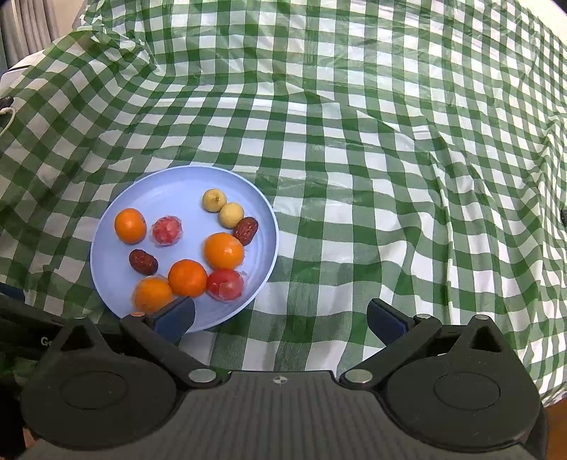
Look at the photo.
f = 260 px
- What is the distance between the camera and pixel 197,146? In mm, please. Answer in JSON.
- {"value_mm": 363}
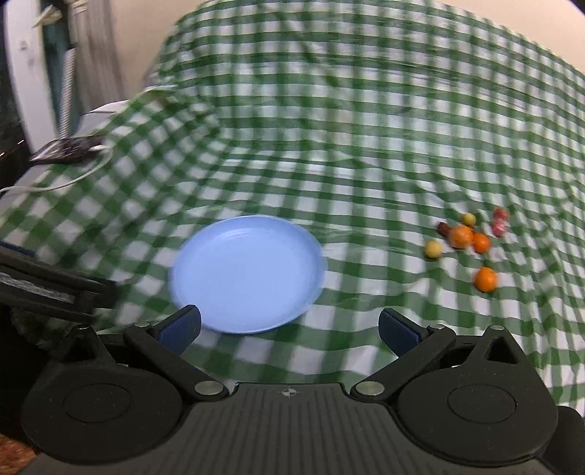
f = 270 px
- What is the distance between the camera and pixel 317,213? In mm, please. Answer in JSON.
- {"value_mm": 469}
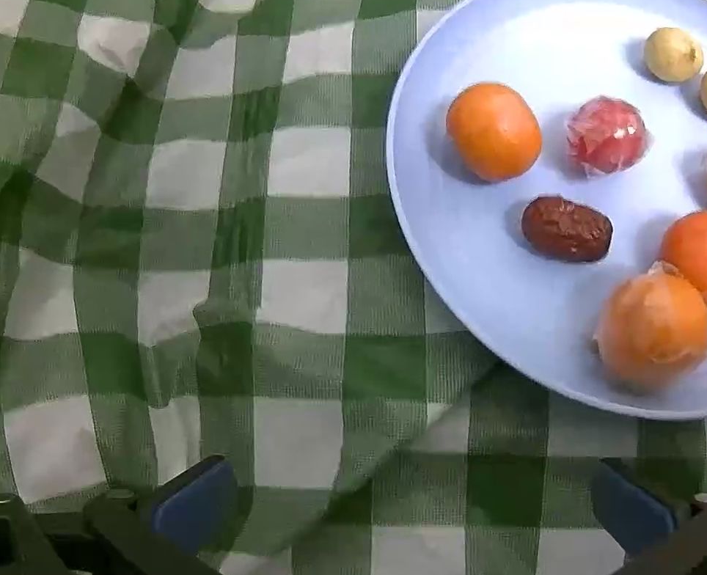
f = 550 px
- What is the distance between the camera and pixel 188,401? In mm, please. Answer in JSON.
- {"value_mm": 199}
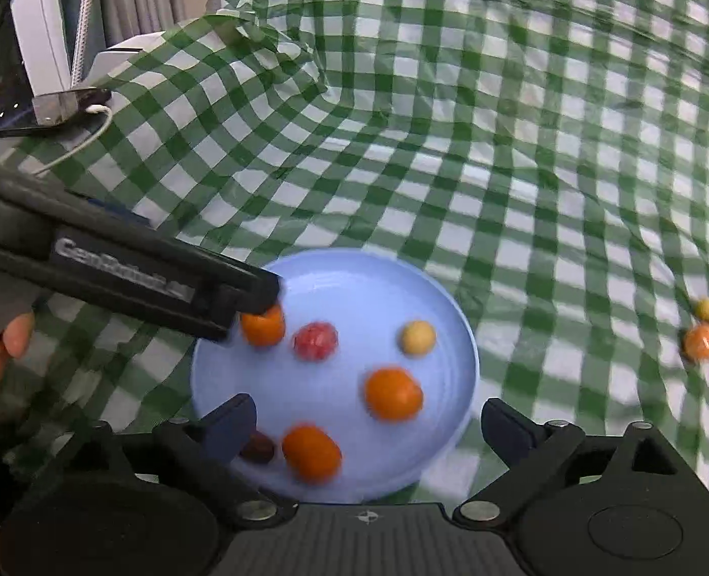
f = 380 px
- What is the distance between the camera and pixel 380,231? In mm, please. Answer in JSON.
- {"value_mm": 377}
